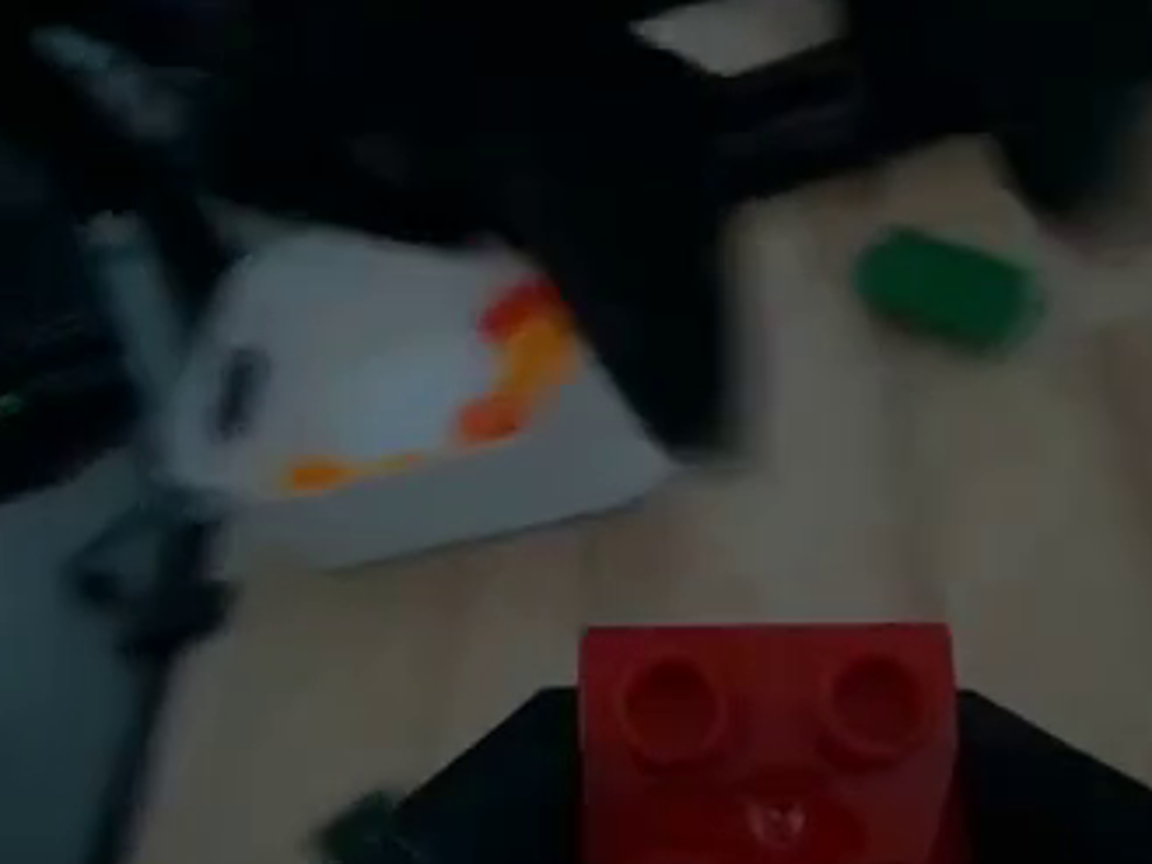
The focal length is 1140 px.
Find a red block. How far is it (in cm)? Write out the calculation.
Position in the image: (772, 820)
Edges: (583, 825), (961, 825)
Size in the image = 961 − 583 = 378 px
True size ≈ 3.0 cm
Depth = focal length × true size ÷ size in the image = 1140 × 3.0 ÷ 378 = 9.0 cm
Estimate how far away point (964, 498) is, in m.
0.392
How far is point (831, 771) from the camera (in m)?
0.089
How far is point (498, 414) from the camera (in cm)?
48.2
